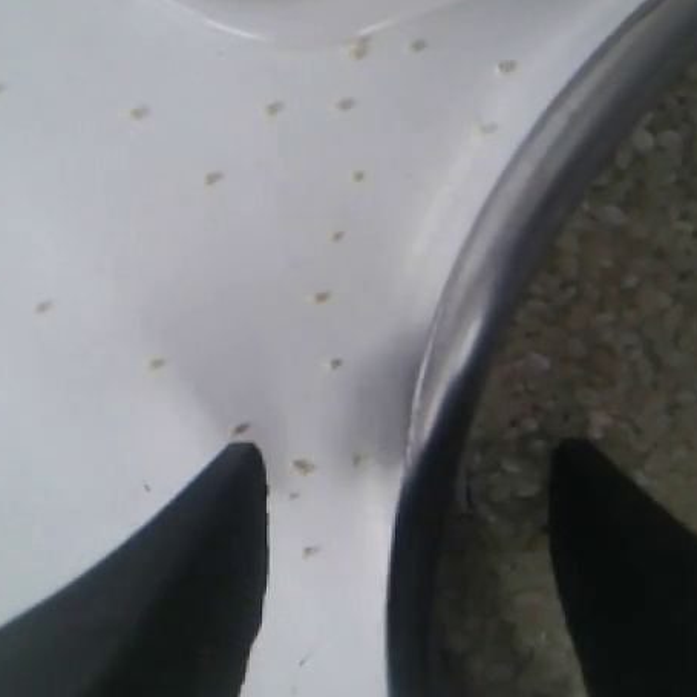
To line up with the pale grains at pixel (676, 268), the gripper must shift right.
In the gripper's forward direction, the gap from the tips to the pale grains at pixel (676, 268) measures 10 mm.
